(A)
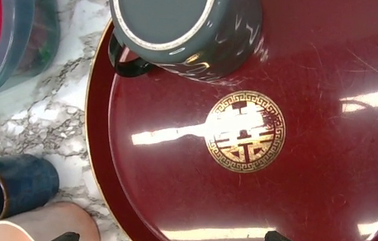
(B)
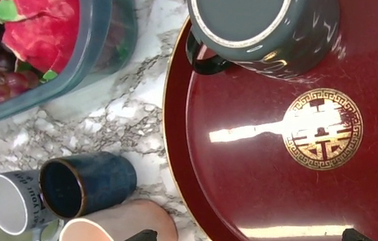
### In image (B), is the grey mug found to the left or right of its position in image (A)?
right

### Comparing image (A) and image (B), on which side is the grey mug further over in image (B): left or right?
right

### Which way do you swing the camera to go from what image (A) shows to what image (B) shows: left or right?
left

